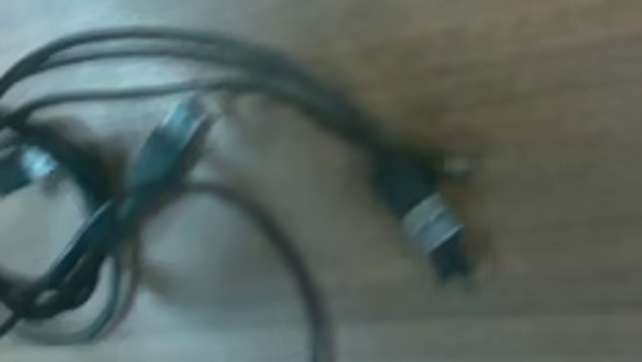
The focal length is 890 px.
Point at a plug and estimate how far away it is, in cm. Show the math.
Location: (407, 179)
Endpoints: (391, 156), (471, 264)
Size in the image = sqrt((471 - 391)**2 + (264 - 156)**2) = 134 px
True size ~ 4.2 cm
Depth = focal length * true size / size in the image = 890 * 4.2 / 134 = 27.9 cm
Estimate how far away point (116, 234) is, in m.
0.339
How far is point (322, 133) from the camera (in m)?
0.298
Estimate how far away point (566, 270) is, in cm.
26.1
